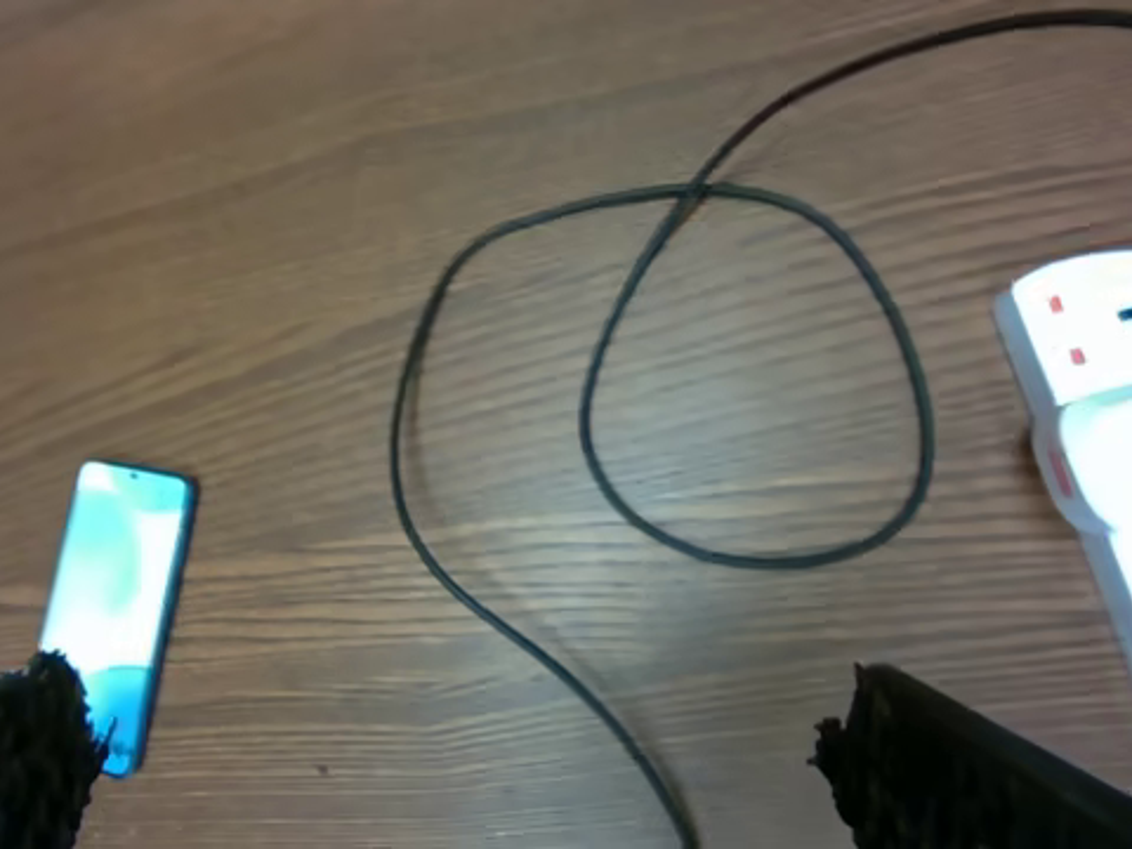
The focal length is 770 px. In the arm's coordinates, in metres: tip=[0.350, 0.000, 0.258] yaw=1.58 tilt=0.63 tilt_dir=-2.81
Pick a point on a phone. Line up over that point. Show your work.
Phone: pixel (126, 534)
Where the gripper would land: (615, 591)
Gap right in the picture ≈ -0.261 m
Gap up in the picture ≈ 0.026 m
Picture right, in the arm's axes = (cos(yaw), sin(yaw)) = (cos(1.58), sin(1.58)) = (-0.009, 1.000)
Picture up, in the arm's axes = (-sin(yaw), cos(yaw)) = (-1.000, -0.009)
Move = gap right × picture right + gap up × picture up = -0.261 × (-0.009, 1.000) + 0.026 × (-1.000, -0.009) = (-0.024, -0.261) m
Goal = tip + move = (0.350, 0.000) + (-0.024, -0.261) = (0.326, -0.261) m
Length of the move = √((-0.024)² + (-0.261)²) = 0.262 m
Lined up already (within 0.02 m)? 0.262 ≥ 0.02, so no
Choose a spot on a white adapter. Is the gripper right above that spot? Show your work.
White adapter: pixel (1123, 357)
Where the gripper would land: (615, 591)
Gap right in the picture ≈ 0.200 m
Gap up in the picture ≈ 0.093 m
Picture right, in the arm's axes = (cos(yaw), sin(yaw)) = (cos(1.58), sin(1.58)) = (-0.009, 1.000)
Picture up, in the arm's axes = (-sin(yaw), cos(yaw)) = (-1.000, -0.009)
Move = gap right × picture right + gap up × picture up = 0.200 × (-0.009, 1.000) + 0.093 × (-1.000, -0.009) = (-0.095, 0.199) m
Goal = tip + move = (0.350, 0.000) + (-0.095, 0.199) = (0.255, 0.199) m
Length of the move = √((-0.095)² + 0.199²) = 0.221 m
Lined up (within 0.02 m)? 0.221 ≥ 0.02, so no
